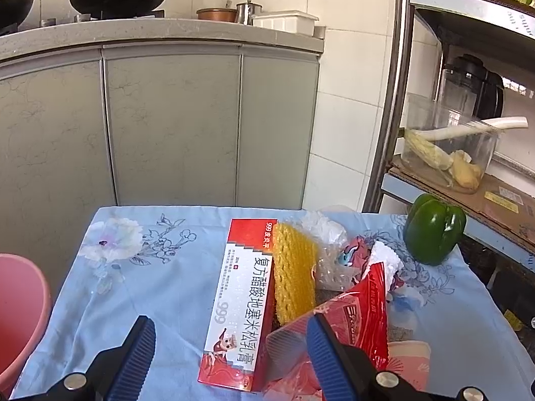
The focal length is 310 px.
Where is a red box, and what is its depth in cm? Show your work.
Pixel: (241, 317)
Opposite edges: (214, 298), (273, 307)
Size in pixels = sqrt((273 - 214)^2 + (307 - 298)^2) = 60 px
Actual size ≈ 4.5 cm
Distance from the camera = focal length * actual size / size in pixels = 310 * 4.5 / 60 = 23.2 cm
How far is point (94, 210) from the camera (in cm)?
70.0
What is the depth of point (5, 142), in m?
0.482
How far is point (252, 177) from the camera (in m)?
1.018
